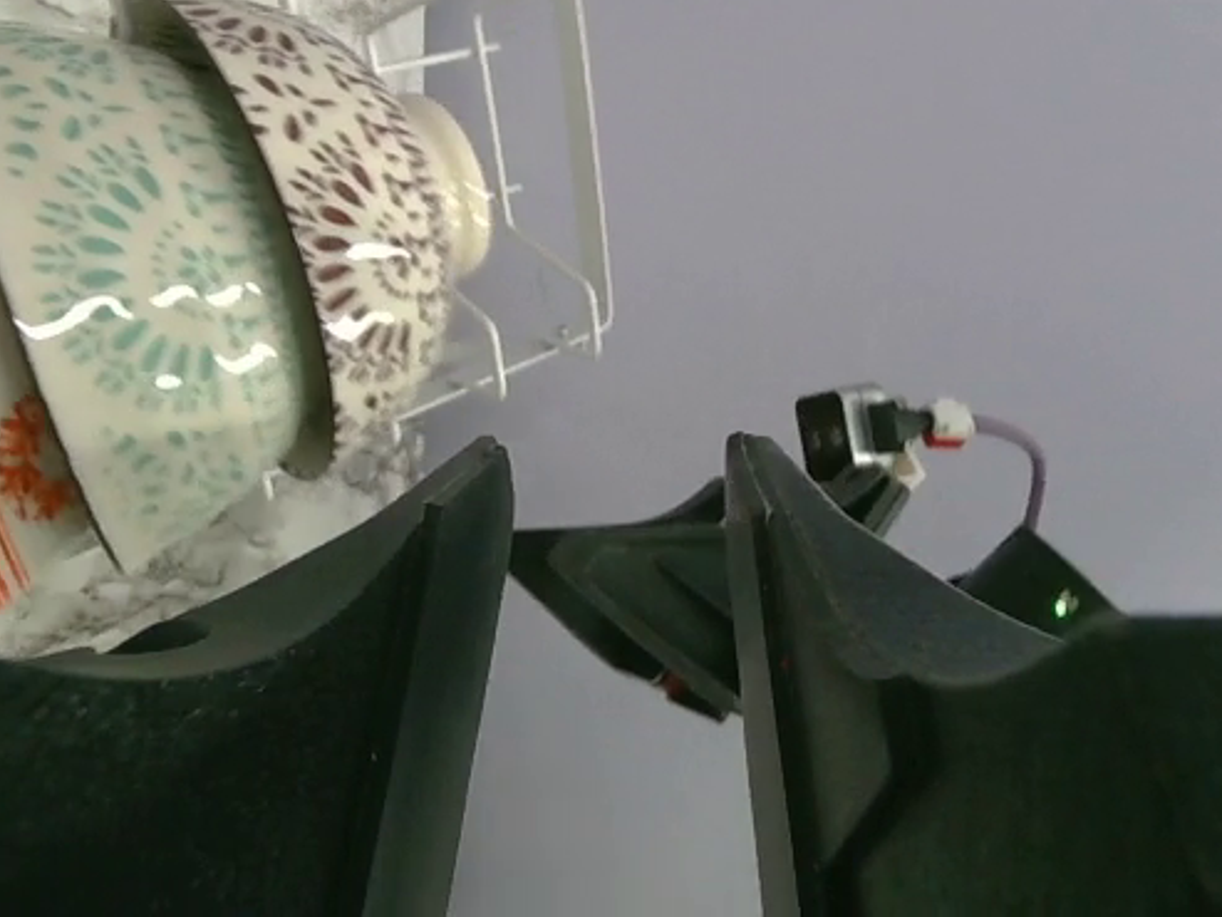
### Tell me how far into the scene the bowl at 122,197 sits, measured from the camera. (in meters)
0.160 m

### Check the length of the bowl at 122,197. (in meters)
0.092 m

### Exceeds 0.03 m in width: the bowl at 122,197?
yes

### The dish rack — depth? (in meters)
0.722 m

